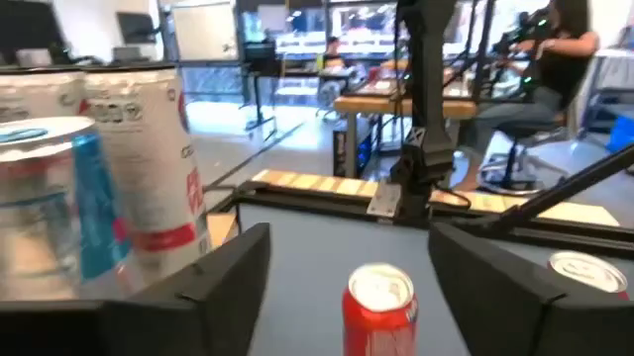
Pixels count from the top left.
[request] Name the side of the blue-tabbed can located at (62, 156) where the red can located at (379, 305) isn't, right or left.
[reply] left
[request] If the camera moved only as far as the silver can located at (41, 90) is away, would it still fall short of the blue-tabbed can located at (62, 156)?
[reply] no
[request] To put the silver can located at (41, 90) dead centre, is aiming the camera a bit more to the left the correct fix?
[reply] yes
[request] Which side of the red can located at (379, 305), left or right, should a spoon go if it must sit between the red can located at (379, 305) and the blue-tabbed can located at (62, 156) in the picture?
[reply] left
